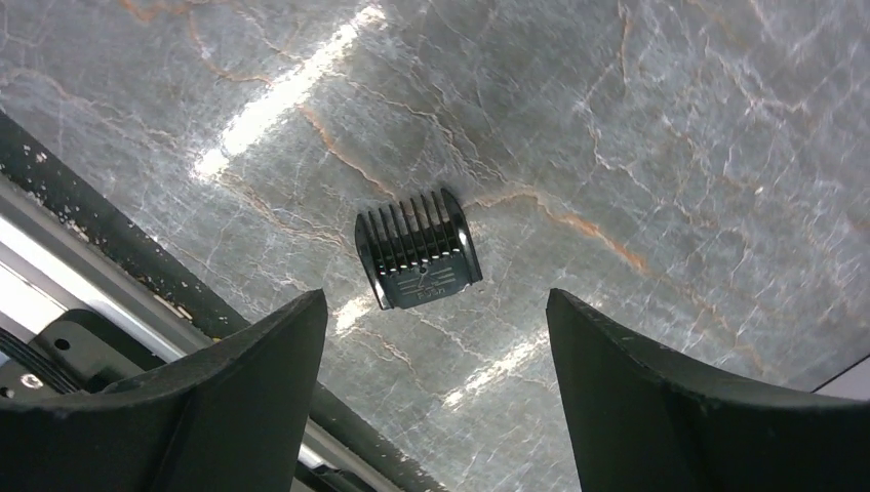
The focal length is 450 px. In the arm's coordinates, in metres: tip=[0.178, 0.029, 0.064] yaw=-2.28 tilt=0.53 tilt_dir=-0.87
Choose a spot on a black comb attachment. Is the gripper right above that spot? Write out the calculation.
Black comb attachment: pixel (414, 246)
Where the gripper would land: (427, 252)
Gap right in the picture ≈ -0.006 m
Gap up in the picture ≈ 0.002 m
Picture right, in the arm's axes = (cos(yaw), sin(yaw)) = (cos(-2.28), sin(-2.28)) = (-0.651, -0.759)
Picture up, in the arm's axes = (-sin(yaw), cos(yaw)) = (0.759, -0.651)
Move = gap right * picture right + gap up * picture up = -0.006 * (-0.651, -0.759) + 0.002 * (0.759, -0.651) = (0.005, 0.003) m
Target = tip + move = (0.178, 0.029) + (0.005, 0.003) = (0.183, 0.032) m
Length of the move = sqrt(0.005^2 + 0.003^2) = 0.006 m
Lined up (within 0.02 m)? 0.006 < 0.02, so yes
